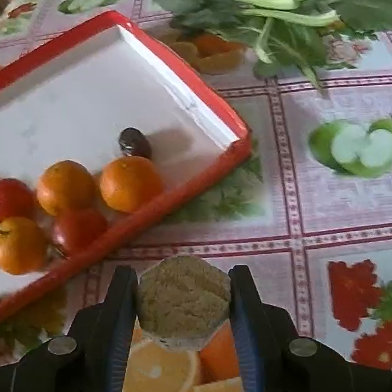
Operator: What's the minimum gripper opening that fits around the tan crumbly chunk near [184, 305]?
Robot: Approximately 2.7 cm
Operator: What distance is the tan crumbly chunk near [184, 305] from the camera at?
Robot: Approximately 10.3 cm
